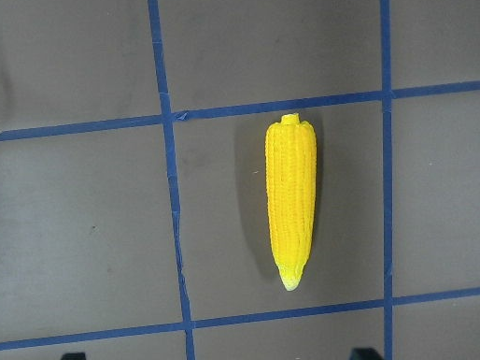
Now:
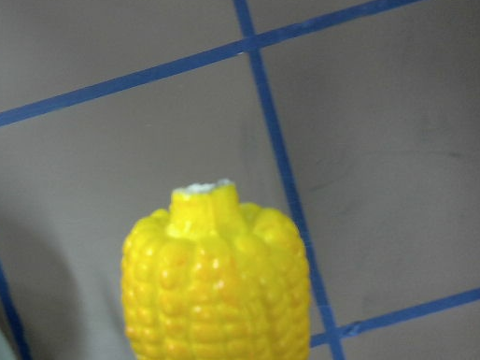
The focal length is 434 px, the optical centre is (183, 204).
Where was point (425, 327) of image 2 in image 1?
[237, 125]
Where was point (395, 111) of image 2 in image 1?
out of view
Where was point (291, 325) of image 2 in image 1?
moved
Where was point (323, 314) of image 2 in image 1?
[162, 99]
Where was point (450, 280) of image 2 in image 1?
[261, 91]
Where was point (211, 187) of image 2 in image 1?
moved
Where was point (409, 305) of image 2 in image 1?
[228, 105]
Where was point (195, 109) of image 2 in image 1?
out of view
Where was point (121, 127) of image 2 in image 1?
out of view
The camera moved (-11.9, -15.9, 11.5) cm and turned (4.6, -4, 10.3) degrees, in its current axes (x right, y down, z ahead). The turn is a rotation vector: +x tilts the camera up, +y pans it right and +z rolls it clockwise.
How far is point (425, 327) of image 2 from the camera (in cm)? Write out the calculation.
Same point in image 1: (237, 125)
Lens distortion: small
Without the rotation = (237, 125) rotated by (-4.6, 4, -10.3) degrees = (255, 149)
Parallax in y = 149 − 327 = -178 px
Pixels from centre = 149 − 204 = -55 px
Depth = (focal length × move down − pixels from centre × move ahead) / parallax = (434 × (-15.9) − (-55) × 11.5) / (-178) = (-6900.6 − (-632.5)) / (-178) = -6268.1 / (-178) = 35.2 cm
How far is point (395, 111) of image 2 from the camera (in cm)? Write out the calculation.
Same point in image 1: out of view, so can't triangulate
Estimated depth ≈ 32.9 cm
